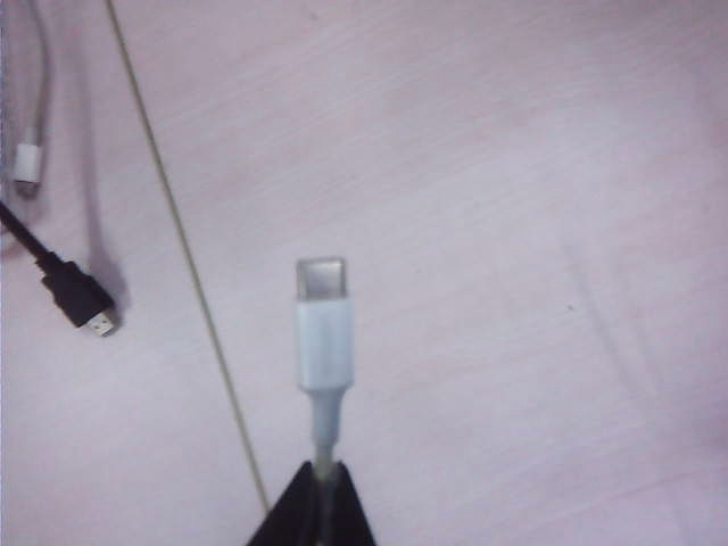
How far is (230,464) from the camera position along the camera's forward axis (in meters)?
0.248

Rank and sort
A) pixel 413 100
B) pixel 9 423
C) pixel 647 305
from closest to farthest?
1. pixel 647 305
2. pixel 413 100
3. pixel 9 423

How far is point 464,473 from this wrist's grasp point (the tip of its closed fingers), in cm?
15.2

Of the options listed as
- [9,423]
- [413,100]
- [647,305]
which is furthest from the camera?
[9,423]

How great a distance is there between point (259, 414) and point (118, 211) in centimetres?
12.9

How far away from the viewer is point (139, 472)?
0.837 feet

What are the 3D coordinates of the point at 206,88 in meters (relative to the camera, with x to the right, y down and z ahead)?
(-0.086, -0.096, 0.267)

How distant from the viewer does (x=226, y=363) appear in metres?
0.253

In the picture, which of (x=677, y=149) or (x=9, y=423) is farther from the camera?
(x=9, y=423)

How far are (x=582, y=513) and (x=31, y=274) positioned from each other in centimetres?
29.3

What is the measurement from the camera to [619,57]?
0.234m

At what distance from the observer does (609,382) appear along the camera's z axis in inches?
8.75

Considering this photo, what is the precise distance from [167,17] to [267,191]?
11.1cm

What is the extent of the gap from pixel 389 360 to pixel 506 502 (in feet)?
0.259

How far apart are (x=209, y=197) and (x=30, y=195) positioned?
10.2 cm

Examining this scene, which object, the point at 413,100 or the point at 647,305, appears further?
the point at 413,100

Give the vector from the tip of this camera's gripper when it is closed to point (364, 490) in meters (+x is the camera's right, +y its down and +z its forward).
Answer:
(0.005, 0.061, 0.141)

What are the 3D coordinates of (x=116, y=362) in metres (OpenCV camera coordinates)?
(-0.130, 0.044, 0.262)

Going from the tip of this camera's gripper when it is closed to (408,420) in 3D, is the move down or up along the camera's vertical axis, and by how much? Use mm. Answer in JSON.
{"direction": "down", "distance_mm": 29}

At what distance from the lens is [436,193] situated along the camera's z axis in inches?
9.53

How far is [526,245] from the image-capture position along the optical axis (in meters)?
0.233

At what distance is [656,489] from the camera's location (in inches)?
8.48

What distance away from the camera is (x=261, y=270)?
0.254 metres

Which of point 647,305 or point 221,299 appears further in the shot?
point 221,299

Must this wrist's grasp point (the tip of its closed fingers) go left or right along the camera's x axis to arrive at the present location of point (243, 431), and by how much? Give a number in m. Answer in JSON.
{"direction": "left", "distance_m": 0.053}

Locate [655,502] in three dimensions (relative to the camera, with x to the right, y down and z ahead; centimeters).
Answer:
(11.7, 9.5, 21.5)

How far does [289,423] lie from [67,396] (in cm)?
11.9
